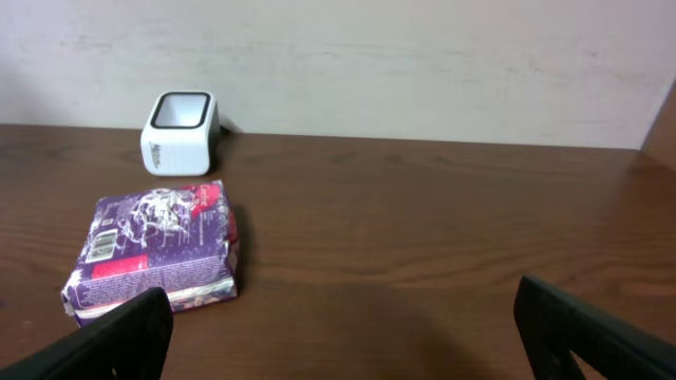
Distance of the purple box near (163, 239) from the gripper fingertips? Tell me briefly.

Approximately 22.8 centimeters.

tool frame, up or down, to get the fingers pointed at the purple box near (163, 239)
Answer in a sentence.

Move the gripper down.

